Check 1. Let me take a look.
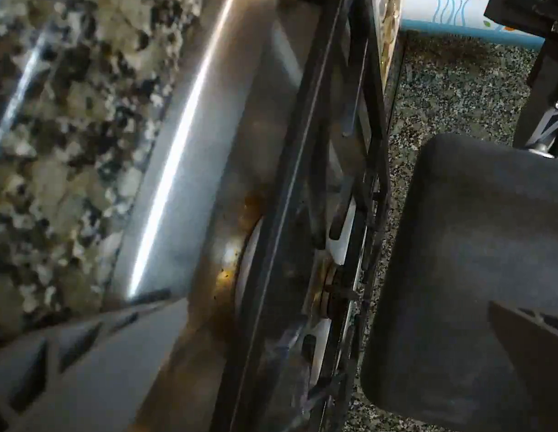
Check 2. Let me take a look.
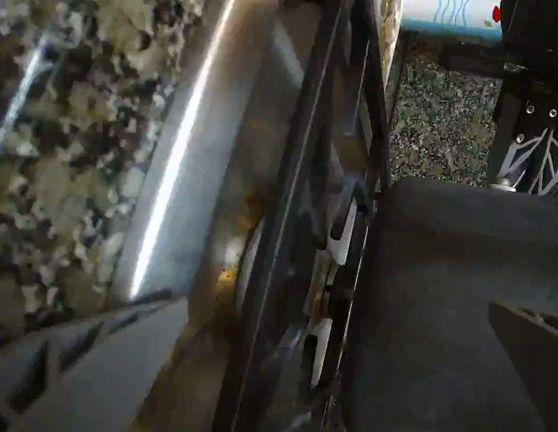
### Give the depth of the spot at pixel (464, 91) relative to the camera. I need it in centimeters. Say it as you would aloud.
sixty-eight centimetres

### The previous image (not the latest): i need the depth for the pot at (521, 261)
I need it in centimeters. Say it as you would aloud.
sixteen centimetres

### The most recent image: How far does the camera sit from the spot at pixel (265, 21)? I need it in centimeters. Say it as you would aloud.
sixteen centimetres

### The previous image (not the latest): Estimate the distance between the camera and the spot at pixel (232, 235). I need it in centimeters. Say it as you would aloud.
eighteen centimetres

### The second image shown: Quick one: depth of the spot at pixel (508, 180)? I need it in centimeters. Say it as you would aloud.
twenty-six centimetres

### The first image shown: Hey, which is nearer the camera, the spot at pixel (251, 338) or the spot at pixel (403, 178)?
the spot at pixel (251, 338)

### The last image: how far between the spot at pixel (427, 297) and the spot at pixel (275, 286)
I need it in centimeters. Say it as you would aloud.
six centimetres

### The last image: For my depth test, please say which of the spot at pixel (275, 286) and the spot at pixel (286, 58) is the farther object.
the spot at pixel (286, 58)

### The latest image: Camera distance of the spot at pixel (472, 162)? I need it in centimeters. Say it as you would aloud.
sixty-five centimetres

